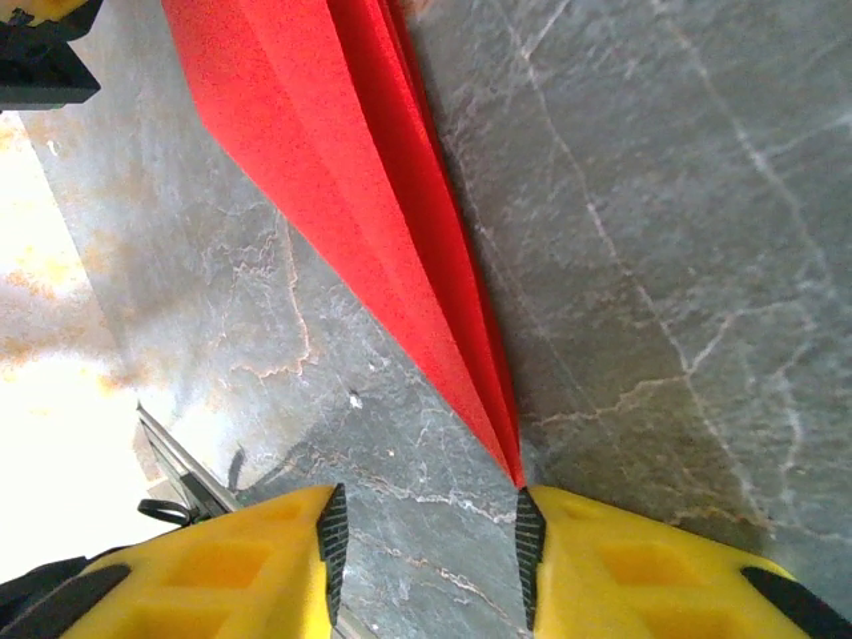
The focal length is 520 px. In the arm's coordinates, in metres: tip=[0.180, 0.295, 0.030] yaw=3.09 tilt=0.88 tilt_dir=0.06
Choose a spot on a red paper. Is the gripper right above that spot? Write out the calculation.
Red paper: at (306, 87)
Spot straight below the gripper: (493, 468)
Offset right in the picture ~ -0.046 m
Offset up in the picture ~ 0.065 m
Picture right, in the arm's axes = (cos(yaw), sin(yaw)) = (cos(3.09), sin(3.09)) = (-0.999, 0.052)
Picture up, in the arm's axes = (-sin(yaw), cos(yaw)) = (-0.052, -0.999)
Move = offset right * picture right + offset up * picture up = -0.046 * (-0.999, 0.052) + 0.065 * (-0.052, -0.999) = (0.043, -0.067) m
Target = tip + move = (0.180, 0.295) + (0.043, -0.067) = (0.223, 0.228) m
Length of the move = sqrt(0.043**2 + (-0.067)**2) = 0.080 m
Lined up (within 0.02 m)? 0.080 >= 0.02, so no
